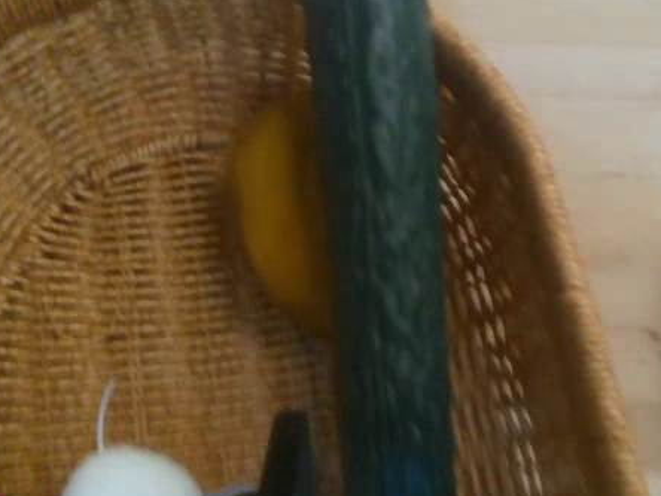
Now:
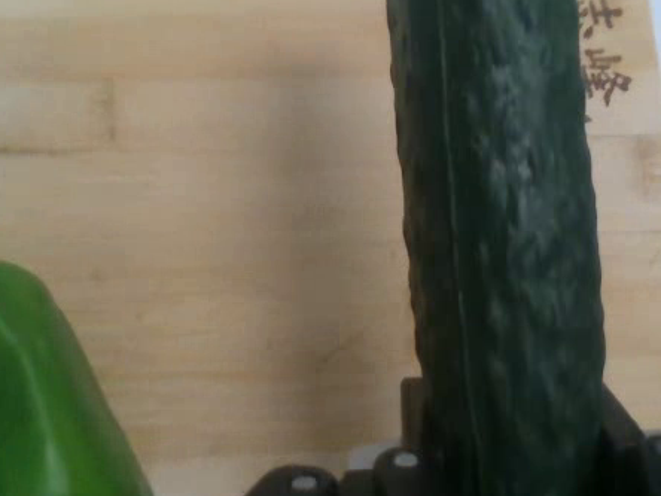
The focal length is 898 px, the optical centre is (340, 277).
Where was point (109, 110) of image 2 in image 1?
out of view
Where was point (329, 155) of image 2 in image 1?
out of view
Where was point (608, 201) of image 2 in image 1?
out of view
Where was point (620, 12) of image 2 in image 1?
out of view
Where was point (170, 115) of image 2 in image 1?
out of view
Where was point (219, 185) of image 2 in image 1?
out of view
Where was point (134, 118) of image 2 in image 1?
out of view
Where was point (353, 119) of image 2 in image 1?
out of view
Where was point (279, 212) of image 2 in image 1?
out of view
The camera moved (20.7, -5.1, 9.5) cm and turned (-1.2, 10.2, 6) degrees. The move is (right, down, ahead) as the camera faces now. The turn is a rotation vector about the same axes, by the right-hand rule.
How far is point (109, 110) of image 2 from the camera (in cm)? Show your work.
Match in image 1: out of view, so can't triangulate
Estimated depth ≈ 28.2 cm
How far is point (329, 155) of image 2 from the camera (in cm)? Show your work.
Match in image 1: out of view, so can't triangulate
Estimated depth ≈ 28.1 cm
